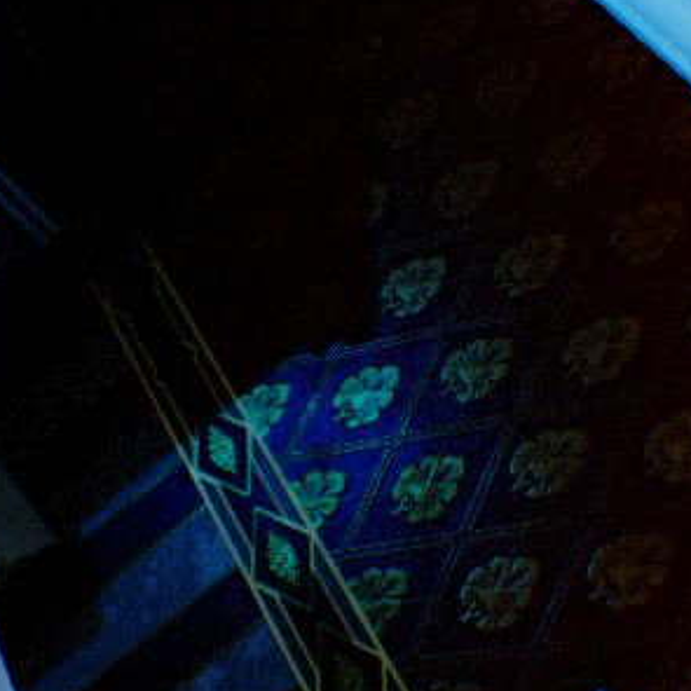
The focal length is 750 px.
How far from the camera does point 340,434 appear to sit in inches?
92.7

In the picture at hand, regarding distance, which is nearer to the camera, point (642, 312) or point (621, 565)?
point (621, 565)

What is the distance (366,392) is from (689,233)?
1.09 metres

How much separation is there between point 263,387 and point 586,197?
119 cm

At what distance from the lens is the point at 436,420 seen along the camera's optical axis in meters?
2.22

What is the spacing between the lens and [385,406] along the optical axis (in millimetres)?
2312

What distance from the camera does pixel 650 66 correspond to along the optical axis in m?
2.23

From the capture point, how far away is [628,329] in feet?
6.67

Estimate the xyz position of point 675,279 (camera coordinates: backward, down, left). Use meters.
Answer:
(-2.01, -0.19, -0.95)

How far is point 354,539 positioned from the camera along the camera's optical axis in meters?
2.23

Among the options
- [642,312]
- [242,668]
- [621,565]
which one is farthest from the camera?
[242,668]

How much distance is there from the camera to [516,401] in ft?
6.98

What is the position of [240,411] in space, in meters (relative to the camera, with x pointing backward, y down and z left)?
(-2.54, 0.21, 0.31)

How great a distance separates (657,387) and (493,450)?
1.64 feet

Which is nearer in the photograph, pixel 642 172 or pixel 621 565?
pixel 621 565

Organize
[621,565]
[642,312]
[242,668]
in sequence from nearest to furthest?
[621,565], [642,312], [242,668]

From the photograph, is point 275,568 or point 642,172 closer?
point 642,172

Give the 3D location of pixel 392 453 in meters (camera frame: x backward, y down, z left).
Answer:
(-2.26, 0.32, -0.16)

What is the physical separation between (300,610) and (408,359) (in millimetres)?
796

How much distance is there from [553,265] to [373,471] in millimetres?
824

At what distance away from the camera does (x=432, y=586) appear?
2.09 m

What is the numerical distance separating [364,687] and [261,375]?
3.29ft

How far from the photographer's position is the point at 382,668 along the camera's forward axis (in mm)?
2091
